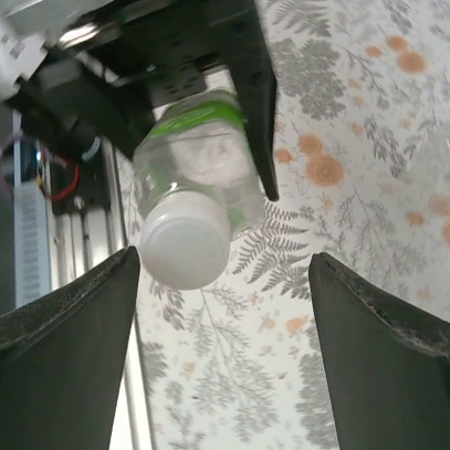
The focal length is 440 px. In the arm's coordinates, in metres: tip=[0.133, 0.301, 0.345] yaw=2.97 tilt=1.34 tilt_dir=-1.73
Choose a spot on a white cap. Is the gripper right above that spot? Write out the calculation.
White cap: at (185, 244)
Where the gripper would land: (222, 261)
Gap right in the picture: about -0.012 m
Gap up in the picture: about 0.005 m
Picture right, in the arm's axes = (cos(yaw), sin(yaw)) = (cos(2.97), sin(2.97)) = (-0.985, 0.171)
Picture up, in the arm's axes = (-sin(yaw), cos(yaw)) = (-0.171, -0.985)
Move = gap right * picture right + gap up * picture up = -0.012 * (-0.985, 0.171) + 0.005 * (-0.171, -0.985) = (0.011, -0.007) m
Goal = tip + move = (0.133, 0.301) + (0.011, -0.007) = (0.144, 0.294) m
Distance to move = sqrt(0.011^2 + (-0.007)^2) = 0.013 m
Lined up (within 0.02 m)? 0.013 < 0.02, so yes
